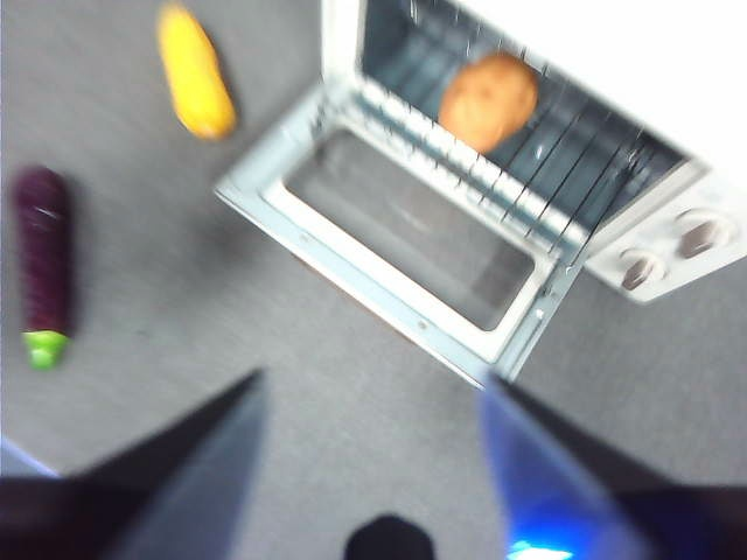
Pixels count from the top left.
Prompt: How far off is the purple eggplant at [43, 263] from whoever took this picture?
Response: 16.5in.

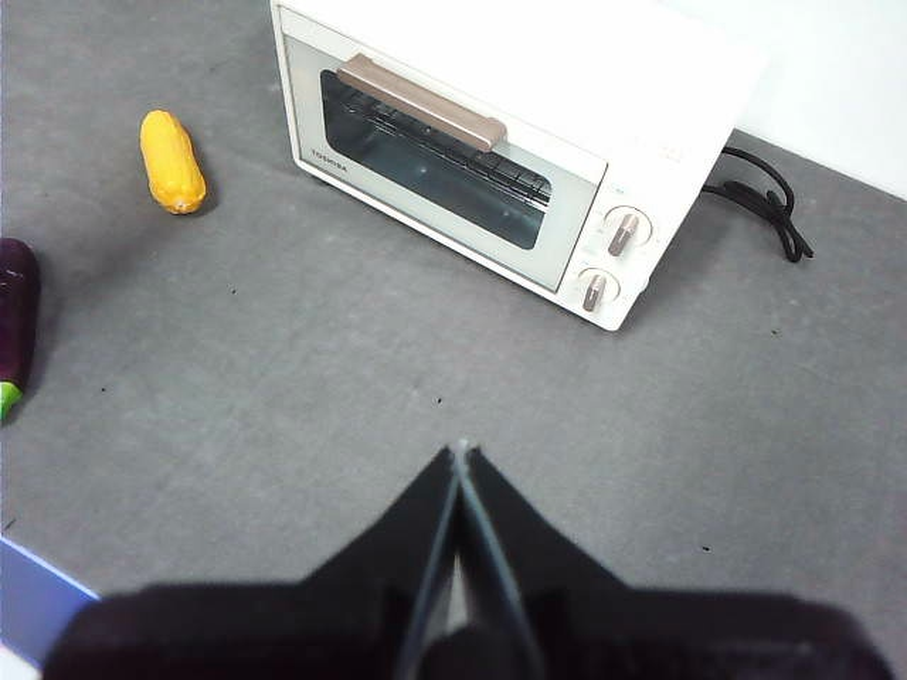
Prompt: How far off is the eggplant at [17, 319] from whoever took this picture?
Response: 20.4in.

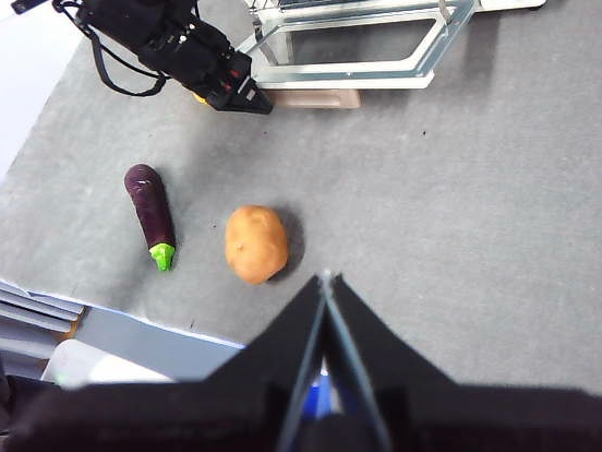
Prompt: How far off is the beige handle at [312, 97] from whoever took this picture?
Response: 22.3in.

